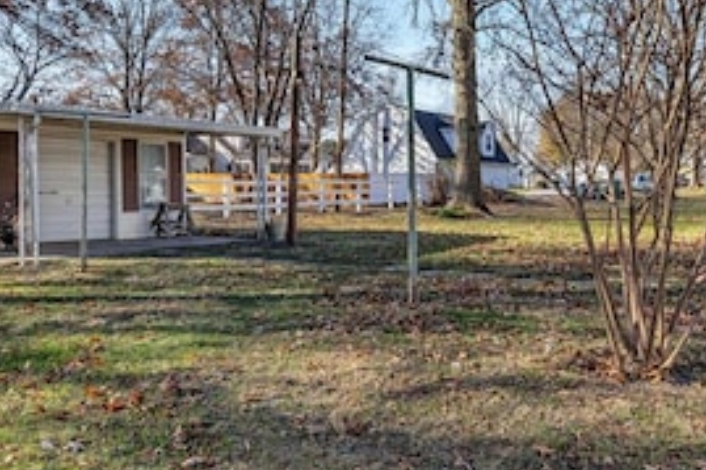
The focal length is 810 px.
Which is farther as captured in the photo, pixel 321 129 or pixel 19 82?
pixel 321 129

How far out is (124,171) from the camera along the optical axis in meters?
16.7

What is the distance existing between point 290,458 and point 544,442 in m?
1.26

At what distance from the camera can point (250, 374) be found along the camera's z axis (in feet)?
18.2

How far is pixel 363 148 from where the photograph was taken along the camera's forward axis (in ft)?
145

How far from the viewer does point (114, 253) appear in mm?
13763

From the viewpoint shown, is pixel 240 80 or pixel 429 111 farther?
pixel 429 111

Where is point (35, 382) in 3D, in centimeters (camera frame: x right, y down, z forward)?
(-208, 95, 555)

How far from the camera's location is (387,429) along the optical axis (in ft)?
14.3

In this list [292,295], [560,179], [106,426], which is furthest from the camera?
[292,295]

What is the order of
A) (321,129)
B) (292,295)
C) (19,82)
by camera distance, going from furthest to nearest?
(321,129), (19,82), (292,295)

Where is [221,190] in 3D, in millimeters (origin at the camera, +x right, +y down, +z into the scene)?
(-3834, -1367, 24209)

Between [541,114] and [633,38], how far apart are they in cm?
81

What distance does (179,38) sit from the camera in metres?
33.7

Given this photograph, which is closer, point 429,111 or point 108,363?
point 108,363

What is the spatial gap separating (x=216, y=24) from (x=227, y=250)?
762 inches

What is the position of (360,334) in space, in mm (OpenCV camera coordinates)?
(76, 797, 6670)

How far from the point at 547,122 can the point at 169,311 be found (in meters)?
4.32

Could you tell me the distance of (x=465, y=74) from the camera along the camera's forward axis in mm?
18266

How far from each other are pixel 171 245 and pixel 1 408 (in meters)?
10.2

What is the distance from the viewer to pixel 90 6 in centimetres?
1055

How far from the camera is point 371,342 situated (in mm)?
6361

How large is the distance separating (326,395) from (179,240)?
11.7 meters
